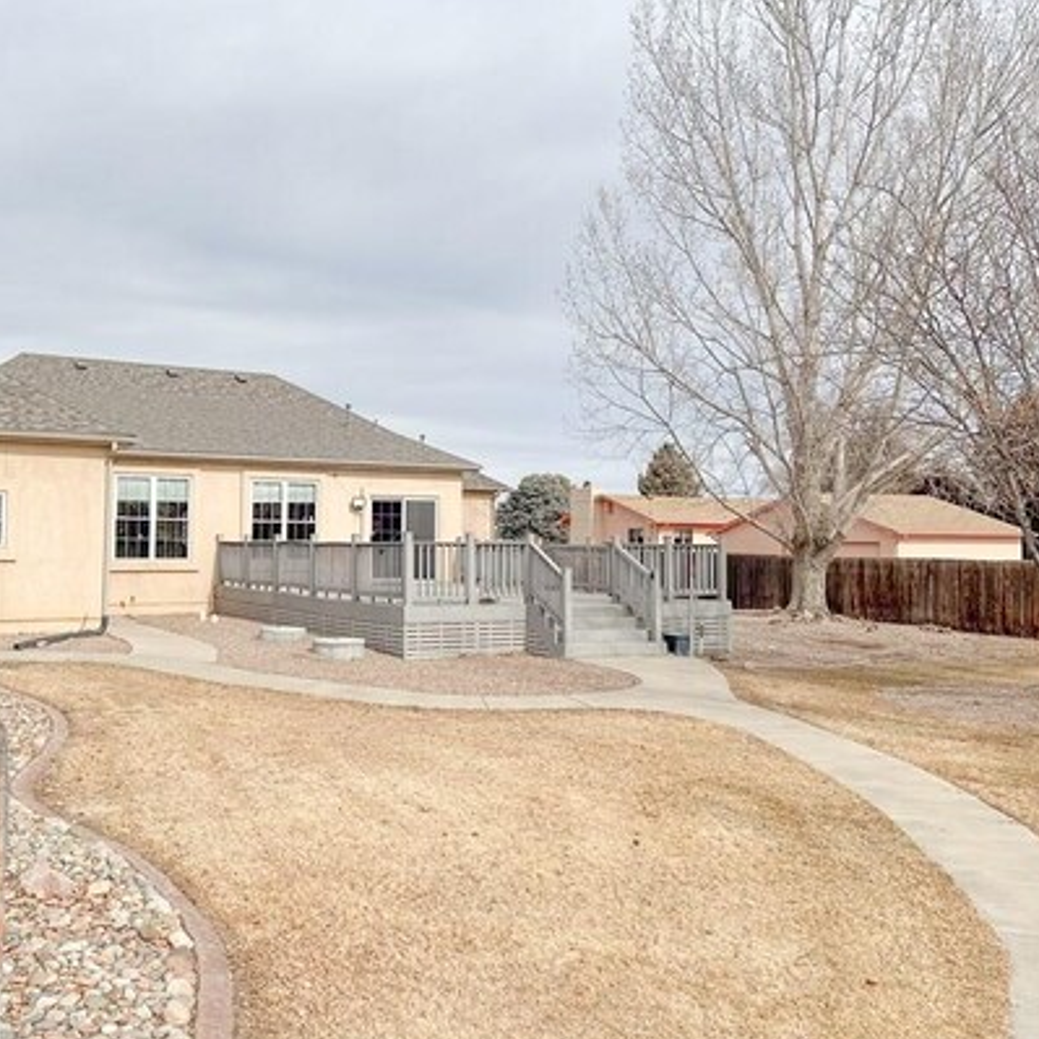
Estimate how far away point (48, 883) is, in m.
5.06
